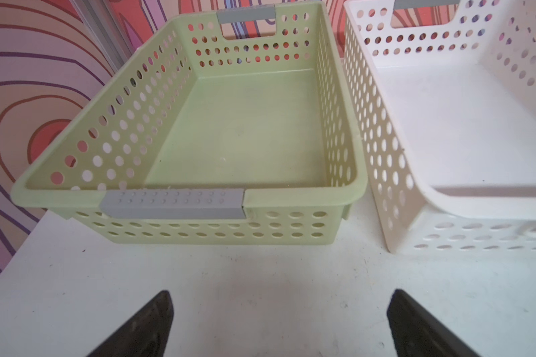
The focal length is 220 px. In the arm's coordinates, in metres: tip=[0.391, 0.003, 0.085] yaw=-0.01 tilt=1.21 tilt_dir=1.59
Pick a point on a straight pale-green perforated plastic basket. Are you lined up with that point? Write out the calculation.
Straight pale-green perforated plastic basket: at (61, 164)
Spot straight below the gripper: (286, 339)
Offset right in the image ~ -0.151 m
Offset up in the image ~ 0.086 m
Image right, in the arm's axes = (cos(yaw), sin(yaw)) = (cos(-0.01), sin(-0.01)) = (1.000, -0.010)
Image up, in the arm's axes = (-sin(yaw), cos(yaw)) = (0.010, 1.000)
Move = offset right * image right + offset up * image up = -0.151 * (1.000, -0.010) + 0.086 * (0.010, 1.000) = (-0.150, 0.088) m
Target = tip + move = (0.391, 0.003) + (-0.150, 0.088) = (0.241, 0.091) m
Length of the move = sqrt((-0.150)**2 + 0.088**2) = 0.174 m
Lined up (within 0.02 m)? 0.174 >= 0.02, so no
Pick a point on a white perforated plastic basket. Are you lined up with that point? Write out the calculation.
White perforated plastic basket: at (384, 154)
Spot straight below the gripper: (286, 339)
Offset right in the image ~ 0.076 m
Offset up in the image ~ 0.092 m
Image right, in the arm's axes = (cos(yaw), sin(yaw)) = (cos(-0.01), sin(-0.01)) = (1.000, -0.010)
Image up, in the arm's axes = (-sin(yaw), cos(yaw)) = (0.010, 1.000)
Move = offset right * image right + offset up * image up = 0.076 * (1.000, -0.010) + 0.092 * (0.010, 1.000) = (0.077, 0.091) m
Target = tip + move = (0.391, 0.003) + (0.077, 0.091) = (0.468, 0.094) m
Length of the move = sqrt(0.077**2 + 0.091**2) = 0.119 m
Lined up (within 0.02 m)? 0.119 >= 0.02, so no
